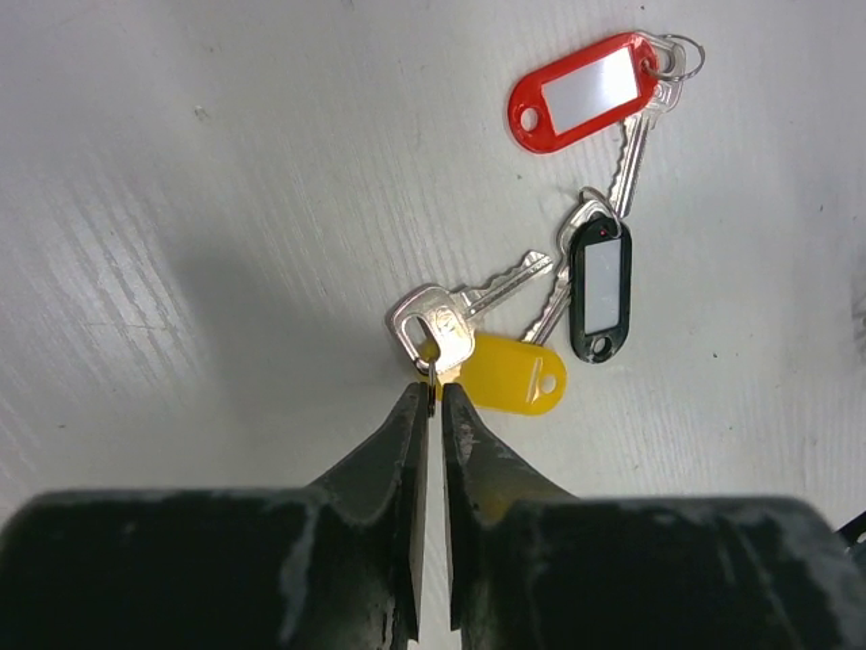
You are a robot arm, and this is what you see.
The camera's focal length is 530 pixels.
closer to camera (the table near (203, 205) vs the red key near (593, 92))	The table
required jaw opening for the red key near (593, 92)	0.9 inches
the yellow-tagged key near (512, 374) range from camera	6.3 inches
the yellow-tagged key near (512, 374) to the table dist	3.7 inches
